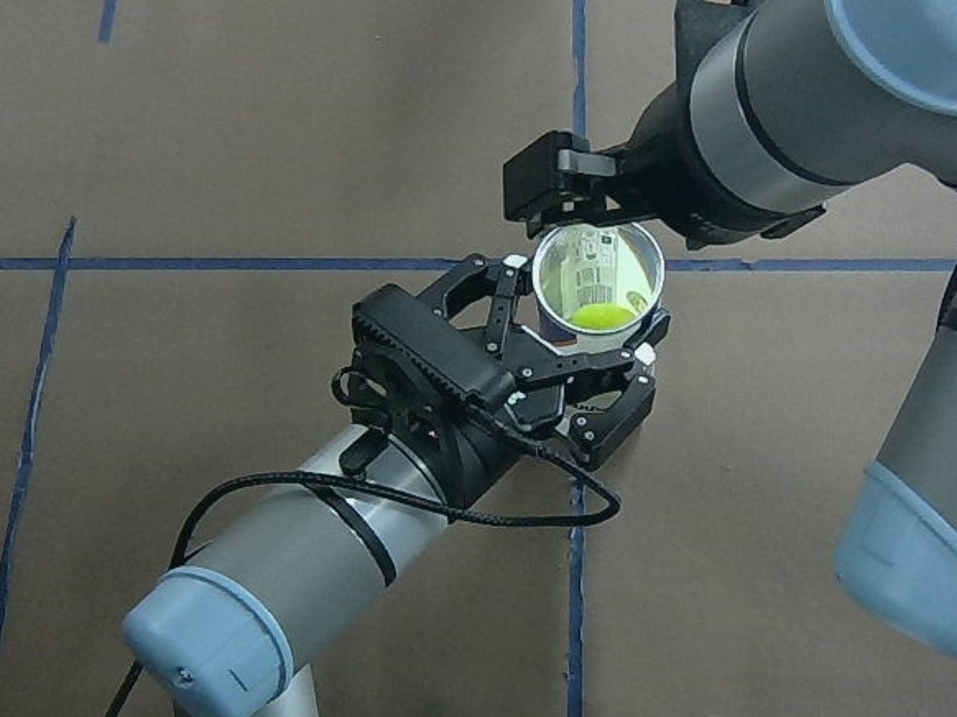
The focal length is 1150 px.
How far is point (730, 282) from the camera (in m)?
0.892
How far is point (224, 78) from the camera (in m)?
0.952
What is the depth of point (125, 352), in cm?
86.5
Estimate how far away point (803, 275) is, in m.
0.895
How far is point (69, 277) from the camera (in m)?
0.889
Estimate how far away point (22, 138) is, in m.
0.934
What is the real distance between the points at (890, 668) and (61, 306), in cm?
67.2
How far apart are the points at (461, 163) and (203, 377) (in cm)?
26.3
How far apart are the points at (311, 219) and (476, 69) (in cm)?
18.8
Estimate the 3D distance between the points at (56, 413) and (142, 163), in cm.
21.7
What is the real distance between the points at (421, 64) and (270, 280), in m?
0.228
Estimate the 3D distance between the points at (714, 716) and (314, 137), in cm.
55.1
